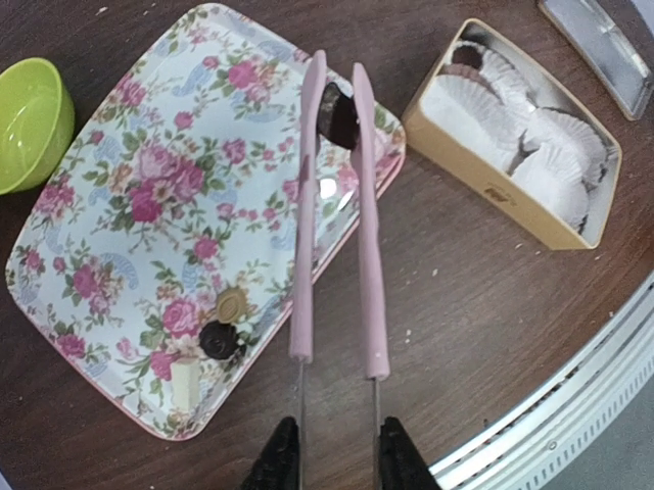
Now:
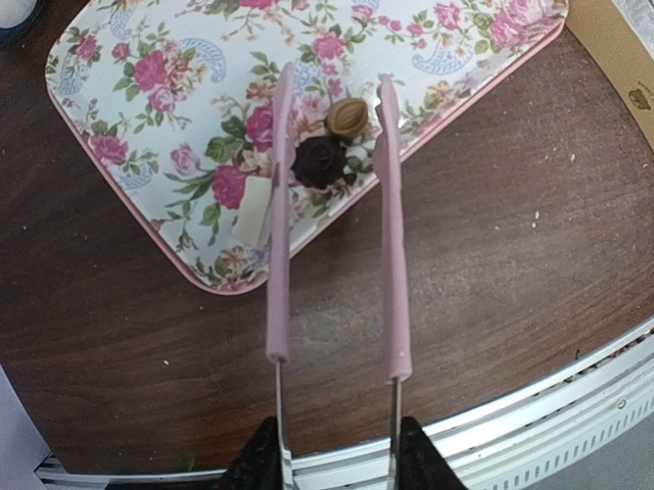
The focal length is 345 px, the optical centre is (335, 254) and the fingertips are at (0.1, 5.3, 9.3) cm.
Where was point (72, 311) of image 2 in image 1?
[72, 458]
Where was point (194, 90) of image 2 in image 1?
[120, 296]
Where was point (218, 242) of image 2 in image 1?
[165, 404]
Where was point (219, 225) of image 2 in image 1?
[163, 392]
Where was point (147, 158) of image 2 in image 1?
[101, 349]
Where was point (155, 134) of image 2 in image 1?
[101, 331]
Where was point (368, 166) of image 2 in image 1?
[253, 339]
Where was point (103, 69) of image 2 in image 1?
[50, 279]
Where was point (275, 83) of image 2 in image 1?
[174, 285]
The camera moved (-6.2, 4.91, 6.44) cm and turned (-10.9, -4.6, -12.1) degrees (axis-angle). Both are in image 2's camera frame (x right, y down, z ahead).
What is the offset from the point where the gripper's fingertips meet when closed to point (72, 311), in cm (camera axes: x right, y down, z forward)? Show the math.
Same point in image 1: (72, 458)
Lens distortion: too large to triangulate
Depth by eye ~ 20.1 cm
Right of the camera ~ -19.5 cm
Down from the camera ~ 4.2 cm
Offset = (right, down, depth) - fingertips = (-19.5, 4.2, 20.1) - (0.1, 5.3, 9.3) = (-19.6, -1.1, 10.8) cm
Is that point where the fingertips would close? no
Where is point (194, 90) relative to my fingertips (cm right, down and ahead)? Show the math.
Same point in image 1: (120, 296)
Lens distortion: too large to triangulate
Depth by eye ~ 17.0 cm
Right of the camera ~ -8.0 cm
Down from the camera ~ -9.4 cm
Offset = (right, down, depth) - fingertips = (-8.0, -9.4, 17.0) - (0.1, 5.3, 9.3) = (-8.1, -14.7, 7.7) cm
Is that point where the fingertips would close? no
